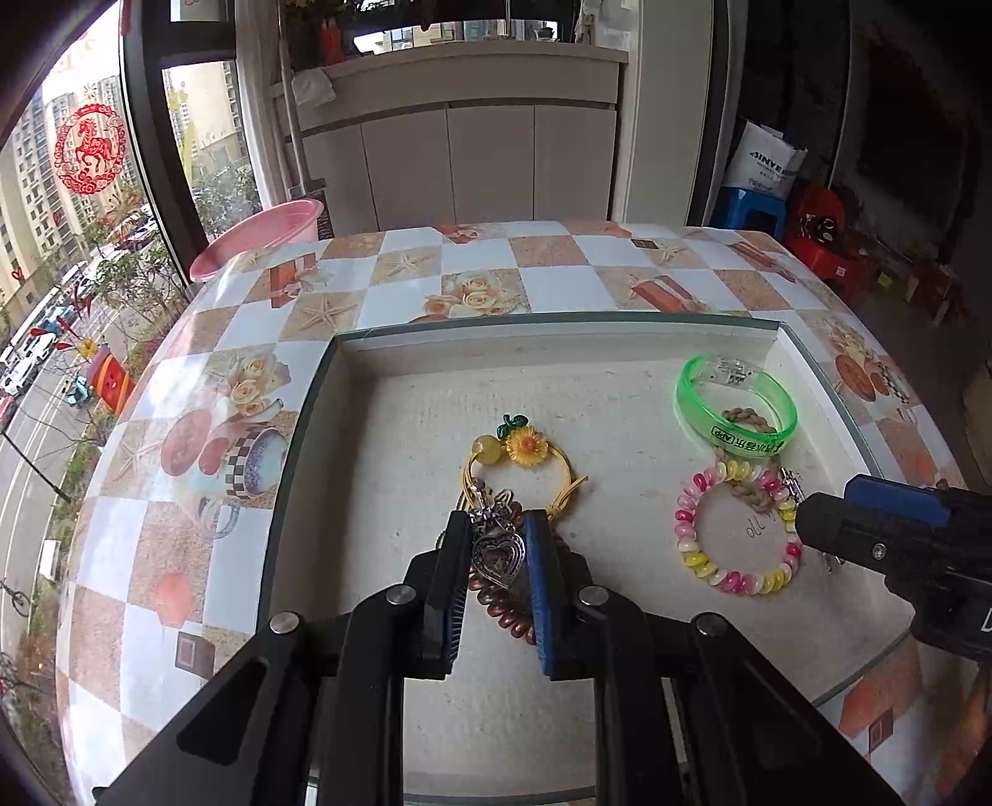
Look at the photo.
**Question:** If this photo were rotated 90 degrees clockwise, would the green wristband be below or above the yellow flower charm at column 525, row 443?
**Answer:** below

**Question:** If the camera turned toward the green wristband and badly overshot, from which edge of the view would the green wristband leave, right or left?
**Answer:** left

